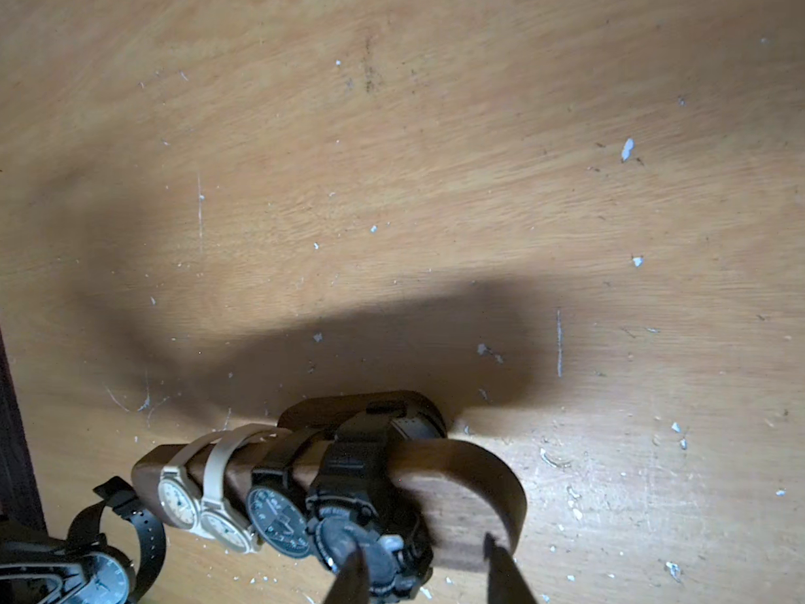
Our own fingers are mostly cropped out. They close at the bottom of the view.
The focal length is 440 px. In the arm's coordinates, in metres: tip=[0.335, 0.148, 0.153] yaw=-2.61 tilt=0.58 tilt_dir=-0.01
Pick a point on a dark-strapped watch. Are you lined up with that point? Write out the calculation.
Dark-strapped watch: pixel (114, 589)
Going straight down, the gripper lands at: (561, 385)
Gap right in the image ≈ -0.232 m
Gap up in the image ≈ -0.129 m
Image right, in the arm's axes = (cos(yaw), sin(yaw)) = (cos(-2.61), sin(-2.61)) = (-0.862, -0.507)
Image up, in the arm's axes = (-sin(yaw), cos(yaw)) = (0.507, -0.862)
Move = gap right * image right + gap up * image up = -0.232 * (-0.862, -0.507) + (-0.129) * (0.507, -0.862) = (0.135, 0.229) m
Target = tip + move = (0.335, 0.148) + (0.135, 0.229) = (0.470, 0.377) m
Length of the move = sqrt(0.135^2 + 0.229^2) = 0.266 m
Lined up (within 0.02 m)? 0.266 >= 0.02, so no
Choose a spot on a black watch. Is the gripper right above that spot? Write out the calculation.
Black watch: pixel (274, 499)
Going straight down, the gripper lands at: (561, 385)
Gap right in the image ≈ -0.107 m
Gap up in the image ≈ -0.044 m
Image right, in the arm's axes = (cos(yaw), sin(yaw)) = (cos(-2.61), sin(-2.61)) = (-0.862, -0.507)
Image up, in the arm's axes = (-sin(yaw), cos(yaw)) = (0.507, -0.862)
Move = gap right * image right + gap up * image up = -0.107 * (-0.862, -0.507) + (-0.044) * (0.507, -0.862) = (0.070, 0.092) m
Target = tip + move = (0.335, 0.148) + (0.070, 0.092) = (0.405, 0.240) m
Length of the move = sqrt(0.070^2 + 0.092^2) = 0.116 m
Lined up (within 0.02 m)? 0.116 >= 0.02, so no
